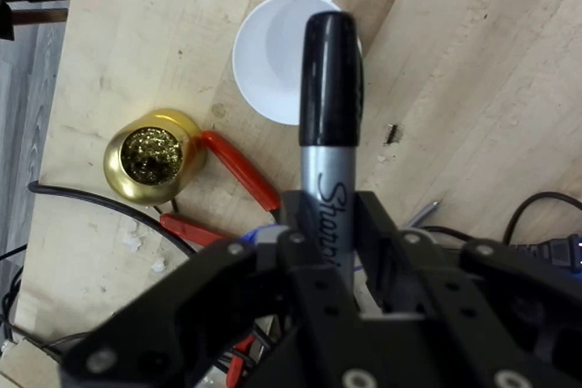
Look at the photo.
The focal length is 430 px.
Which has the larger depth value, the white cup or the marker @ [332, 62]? The more distant is the white cup.
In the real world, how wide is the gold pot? Somewhere near 8 cm.
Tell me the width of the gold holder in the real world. It's about 8 cm across.
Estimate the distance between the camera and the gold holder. About 32 cm.
